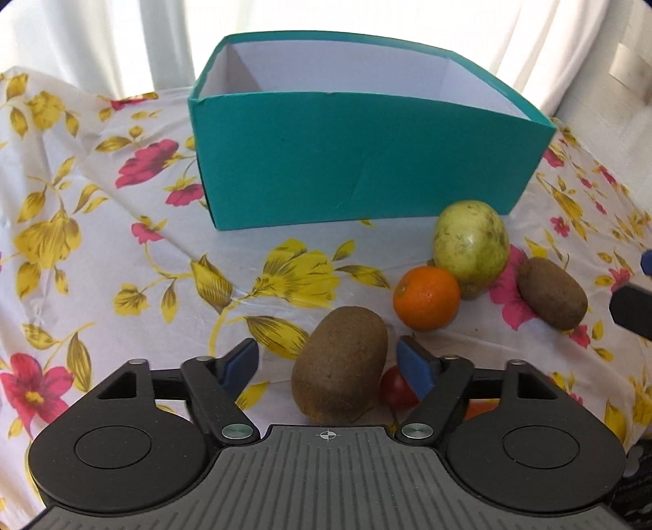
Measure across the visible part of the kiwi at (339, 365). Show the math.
True size ≈ 4.3 cm
Opposite edges: (297, 356), (382, 374)
Apparent size = sqrt((382 - 297)^2 + (374 - 356)^2) = 87 px
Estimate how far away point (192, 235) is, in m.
0.219
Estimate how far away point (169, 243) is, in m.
0.198
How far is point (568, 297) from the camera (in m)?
0.176
